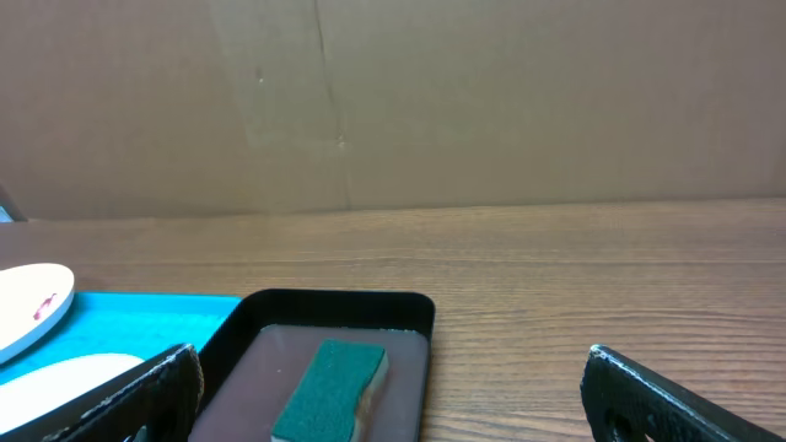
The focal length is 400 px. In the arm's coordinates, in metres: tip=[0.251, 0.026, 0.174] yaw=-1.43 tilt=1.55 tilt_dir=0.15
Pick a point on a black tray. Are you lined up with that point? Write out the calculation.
Black tray: pixel (338, 307)
Going straight down, the gripper lands: below the picture
Offset right in the picture ≈ -0.068 m
Offset up in the picture ≈ 0.236 m
Picture right, in the arm's axes = (cos(yaw), sin(yaw)) = (cos(-1.43), sin(-1.43)) = (0.140, -0.990)
Picture up, in the arm's axes = (-sin(yaw), cos(yaw)) = (0.990, 0.140)
Move = offset right · picture right + offset up · picture up = -0.068 · (0.140, -0.990) + 0.236 · (0.990, 0.140) = (0.224, 0.100) m
Target = tip + move = (0.251, 0.026) + (0.224, 0.100) = (0.475, 0.126) m
Length of the move = √(0.224² + 0.100²) = 0.245 m
Lined up (within 0.02 m)? 0.245 ≥ 0.02, so no
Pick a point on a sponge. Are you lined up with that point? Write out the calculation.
Sponge: pixel (329, 389)
Going straight down, the gripper lands: below the picture
Offset right in the picture ≈ -0.060 m
Offset up in the picture ≈ 0.134 m
Picture right, in the arm's axes = (cos(yaw), sin(yaw)) = (cos(-1.43), sin(-1.43)) = (0.140, -0.990)
Picture up, in the arm's axes = (-sin(yaw), cos(yaw)) = (0.990, 0.140)
Move = offset right · picture right + offset up · picture up = -0.060 · (0.140, -0.990) + 0.134 · (0.990, 0.140) = (0.124, 0.078) m
Target = tip + move = (0.251, 0.026) + (0.124, 0.078) = (0.375, 0.104) m
Length of the move = √(0.124² + 0.078²) = 0.146 m
Lined up (within 0.02 m)? 0.146 ≥ 0.02, so no
